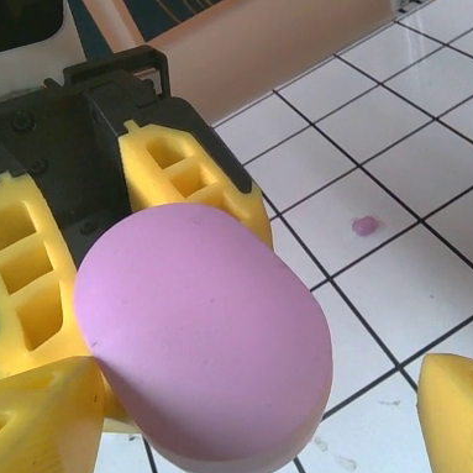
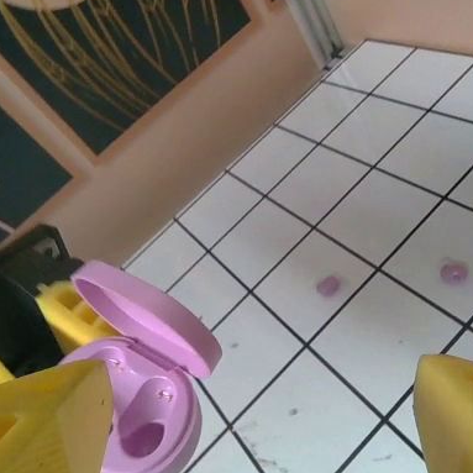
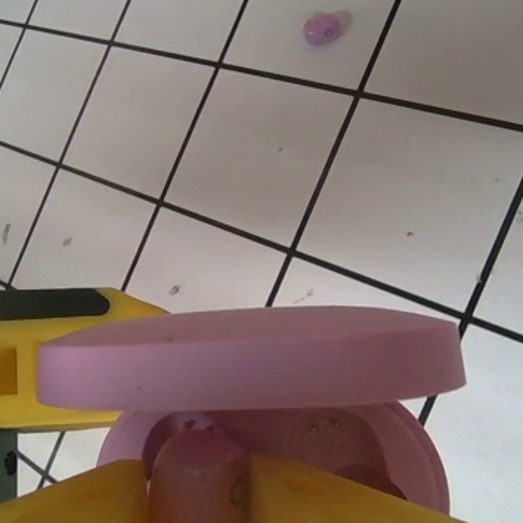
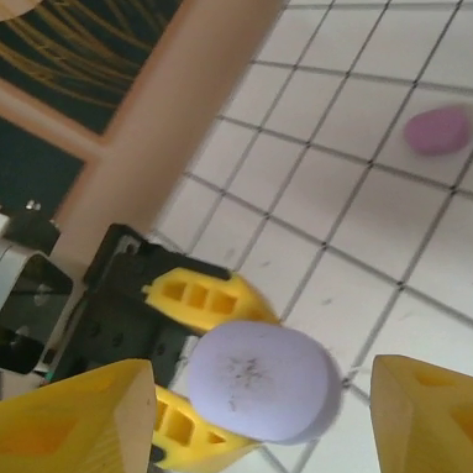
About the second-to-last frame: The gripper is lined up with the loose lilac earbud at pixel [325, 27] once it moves 3.2 inches right and 1.9 inches up.
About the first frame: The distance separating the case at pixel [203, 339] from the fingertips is 0.7 inches.
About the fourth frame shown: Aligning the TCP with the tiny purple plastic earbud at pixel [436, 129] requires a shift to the right.
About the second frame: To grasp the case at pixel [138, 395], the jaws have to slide left.
